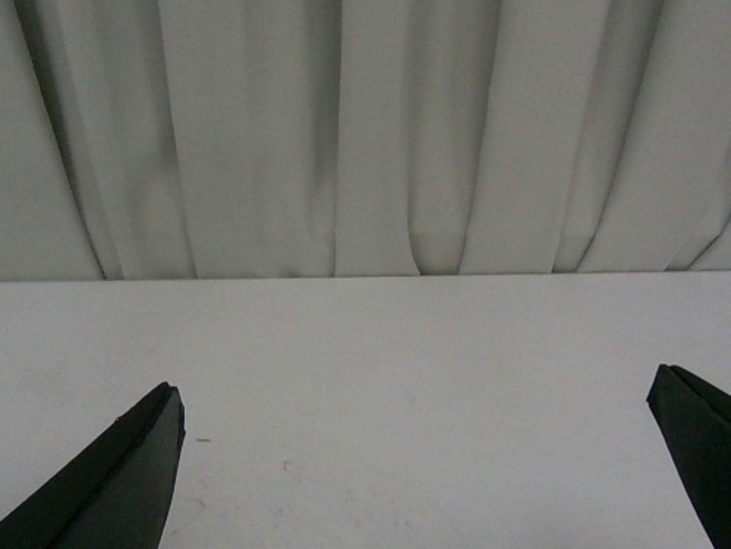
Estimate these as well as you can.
What's the z-distance of the surface at (x=15, y=227) from the camera (meters)?
0.566 meters
How far off is the surface at (x=400, y=103) from whoever took this picture (meters)?
0.492 meters
What's the straight distance from the surface at (x=400, y=103) over to the surface at (x=147, y=327) (meters)?
0.313 meters
